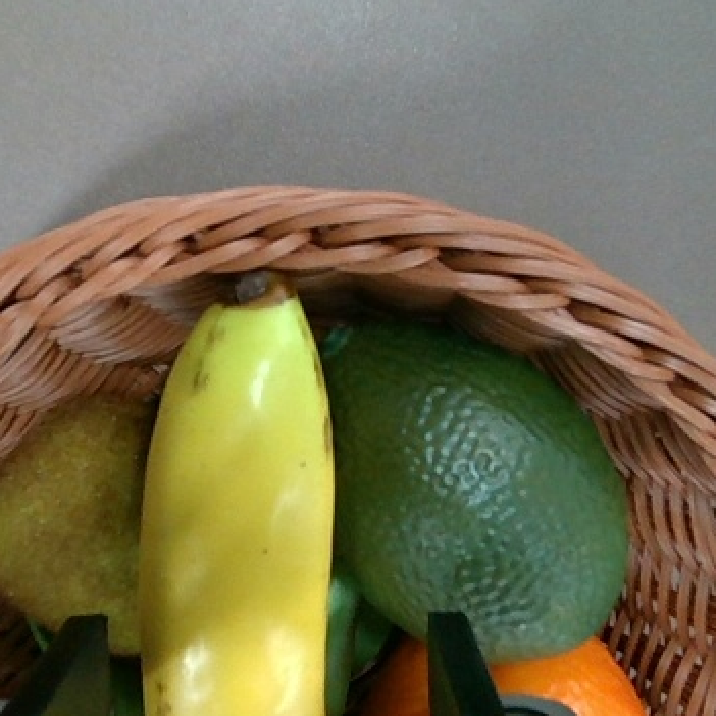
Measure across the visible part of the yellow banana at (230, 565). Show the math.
Actual span: about 3.4 cm
Endpoints: (140, 573), (329, 558)
Apparent span = sqrt((329 - 140)^2 + (573 - 558)^2) = 190 px
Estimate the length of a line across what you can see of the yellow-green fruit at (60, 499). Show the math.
Actual span: about 4.9 cm
Endpoints: (52, 628), (67, 405)
Apparent span = sqrt((67 - 52)^2 + (628 - 405)^2) = 224 px
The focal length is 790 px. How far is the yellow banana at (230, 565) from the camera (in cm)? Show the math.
Distance from the camera = focal length * actual span / apparent span = 790 * 3.4 / 190 = 14.1 cm
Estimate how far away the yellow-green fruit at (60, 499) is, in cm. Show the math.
Distance from the camera = focal length * actual span / apparent span = 790 * 4.9 / 224 = 17.3 cm
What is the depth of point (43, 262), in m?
0.14
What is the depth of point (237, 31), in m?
0.20
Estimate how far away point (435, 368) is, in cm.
15.8
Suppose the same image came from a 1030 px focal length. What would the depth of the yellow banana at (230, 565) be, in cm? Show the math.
Distance from the camera = focal length * actual span / apparent span = 1030 * 3.4 / 190 = 18.4 cm
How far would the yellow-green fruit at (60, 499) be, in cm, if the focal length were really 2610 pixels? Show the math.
Distance from the camera = focal length * actual span / apparent span = 2610 * 4.9 / 224 = 57.1 cm
